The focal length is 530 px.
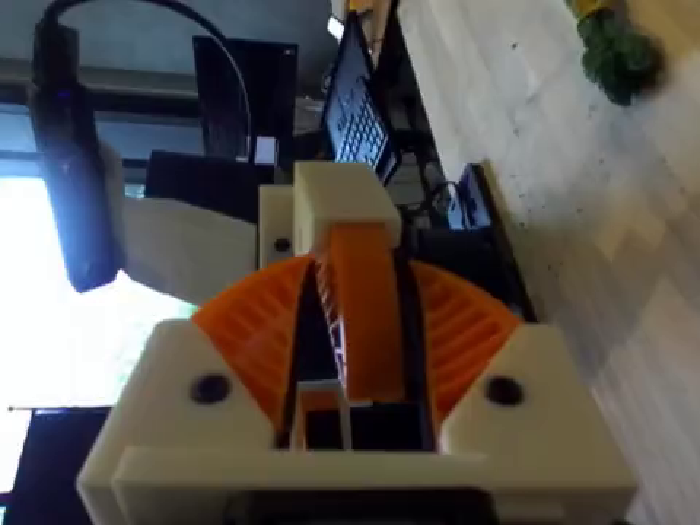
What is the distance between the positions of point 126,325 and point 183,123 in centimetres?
125.4

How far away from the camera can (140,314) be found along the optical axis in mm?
2764

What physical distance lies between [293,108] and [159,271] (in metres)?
1.485

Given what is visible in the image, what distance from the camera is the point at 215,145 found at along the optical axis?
5.626 ft

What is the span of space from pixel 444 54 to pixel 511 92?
0.194 metres

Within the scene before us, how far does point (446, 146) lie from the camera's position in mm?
574

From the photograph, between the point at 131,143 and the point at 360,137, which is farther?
the point at 131,143

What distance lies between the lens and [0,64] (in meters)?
2.909

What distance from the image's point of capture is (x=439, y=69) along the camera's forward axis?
0.607 metres

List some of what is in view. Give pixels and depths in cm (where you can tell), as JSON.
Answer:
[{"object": "cream-white holder", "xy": [346, 197]}, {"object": "green vegetable", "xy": [616, 51], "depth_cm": 27.5}]

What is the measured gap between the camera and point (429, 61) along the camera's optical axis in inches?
25.38

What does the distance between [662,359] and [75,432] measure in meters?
1.629

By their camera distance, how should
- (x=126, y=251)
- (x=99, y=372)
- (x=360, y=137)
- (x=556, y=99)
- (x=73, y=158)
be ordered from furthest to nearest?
1. (x=99, y=372)
2. (x=360, y=137)
3. (x=556, y=99)
4. (x=126, y=251)
5. (x=73, y=158)

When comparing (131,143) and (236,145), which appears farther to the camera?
(131,143)

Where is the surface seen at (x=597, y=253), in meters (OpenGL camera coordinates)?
(0.145, 0.006, -0.314)

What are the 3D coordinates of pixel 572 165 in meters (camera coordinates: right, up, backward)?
(0.142, 0.062, -0.343)

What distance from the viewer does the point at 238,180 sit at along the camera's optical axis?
0.343 m

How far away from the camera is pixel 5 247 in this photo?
278.6 centimetres
